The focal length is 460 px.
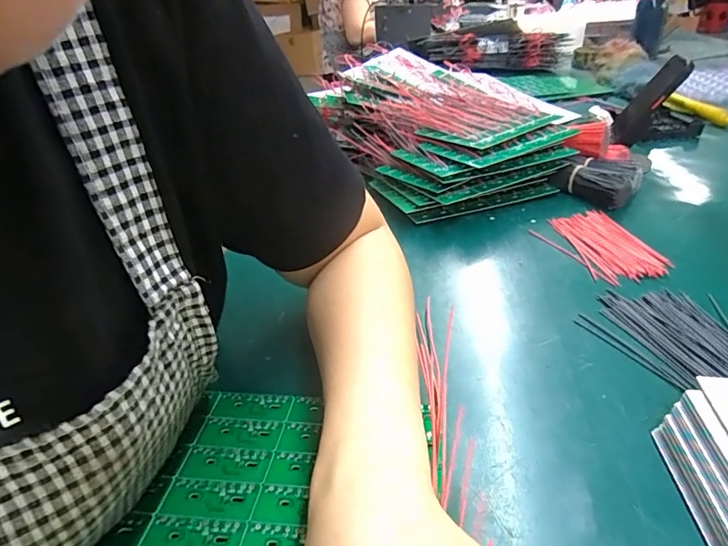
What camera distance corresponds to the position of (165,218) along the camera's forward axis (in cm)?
20.9

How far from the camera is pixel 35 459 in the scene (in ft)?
0.559

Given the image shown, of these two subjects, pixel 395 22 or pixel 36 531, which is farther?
pixel 395 22

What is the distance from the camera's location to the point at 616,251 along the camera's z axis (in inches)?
16.63

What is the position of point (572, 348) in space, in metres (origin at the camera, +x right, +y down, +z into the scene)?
(0.155, 0.056, 0.328)

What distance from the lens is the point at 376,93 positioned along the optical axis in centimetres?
65.9

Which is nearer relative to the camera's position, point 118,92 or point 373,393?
point 118,92

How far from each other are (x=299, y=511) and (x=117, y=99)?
204 millimetres

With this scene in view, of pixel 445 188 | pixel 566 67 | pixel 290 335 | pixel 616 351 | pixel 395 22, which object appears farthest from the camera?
pixel 395 22

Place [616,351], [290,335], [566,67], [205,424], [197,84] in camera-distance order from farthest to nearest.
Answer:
[566,67] → [290,335] → [616,351] → [205,424] → [197,84]

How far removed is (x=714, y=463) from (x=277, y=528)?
21.7cm

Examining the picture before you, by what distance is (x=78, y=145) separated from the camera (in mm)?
181

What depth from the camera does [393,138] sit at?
56.4 centimetres

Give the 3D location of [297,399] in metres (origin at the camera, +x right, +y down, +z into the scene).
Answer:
(-0.041, 0.080, 0.296)

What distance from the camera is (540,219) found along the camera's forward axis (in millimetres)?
489

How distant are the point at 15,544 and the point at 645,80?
3.524ft

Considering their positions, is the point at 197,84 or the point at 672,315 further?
the point at 672,315

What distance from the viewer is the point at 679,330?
32.7 cm

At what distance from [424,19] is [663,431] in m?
1.497

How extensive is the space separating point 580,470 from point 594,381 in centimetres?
7.3

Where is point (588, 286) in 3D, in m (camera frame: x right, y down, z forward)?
(0.196, 0.012, 0.386)

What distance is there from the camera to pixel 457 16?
7.601 ft

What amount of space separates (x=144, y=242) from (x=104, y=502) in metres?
0.104
